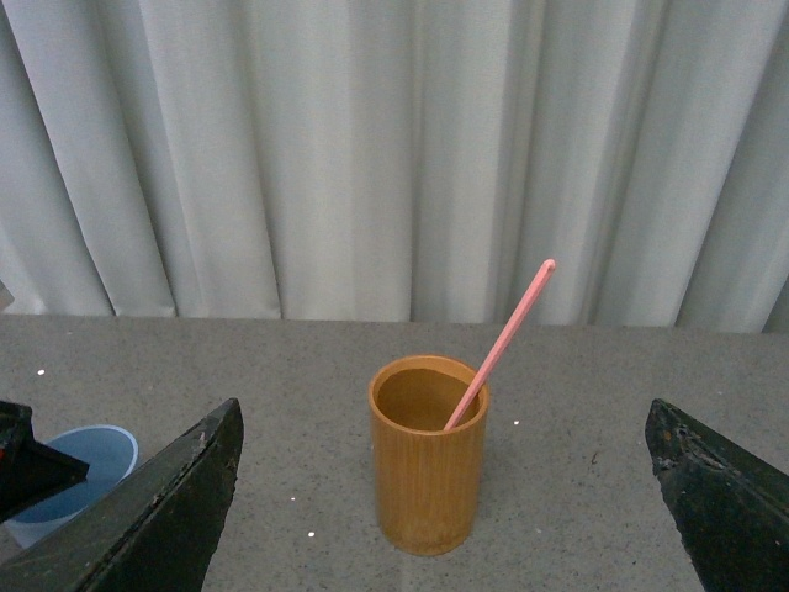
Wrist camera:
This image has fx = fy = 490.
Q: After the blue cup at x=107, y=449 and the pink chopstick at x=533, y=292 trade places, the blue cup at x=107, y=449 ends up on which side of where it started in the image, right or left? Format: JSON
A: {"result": "right"}
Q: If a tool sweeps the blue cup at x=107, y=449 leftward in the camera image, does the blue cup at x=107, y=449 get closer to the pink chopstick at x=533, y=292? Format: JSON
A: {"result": "no"}
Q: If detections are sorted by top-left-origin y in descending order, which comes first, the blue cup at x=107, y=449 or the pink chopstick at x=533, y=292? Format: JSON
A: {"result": "the blue cup"}
